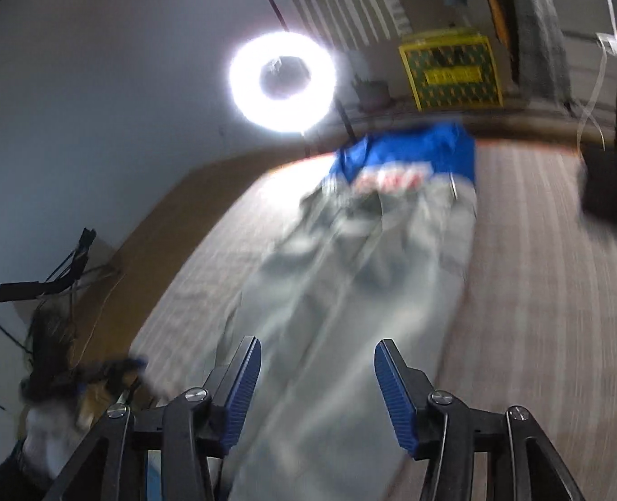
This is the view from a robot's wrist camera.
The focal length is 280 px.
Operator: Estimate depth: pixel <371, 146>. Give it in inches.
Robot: Approx. 22.8 in.
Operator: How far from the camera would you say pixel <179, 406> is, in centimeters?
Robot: Approx. 7.0 cm.
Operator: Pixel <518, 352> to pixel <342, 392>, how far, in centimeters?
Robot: Approx. 17.5 cm.
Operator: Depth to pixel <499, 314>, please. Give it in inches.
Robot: Approx. 9.0 in.
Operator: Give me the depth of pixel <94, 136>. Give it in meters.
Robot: Approx. 1.613 m.
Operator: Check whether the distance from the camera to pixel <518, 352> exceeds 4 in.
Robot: Yes.
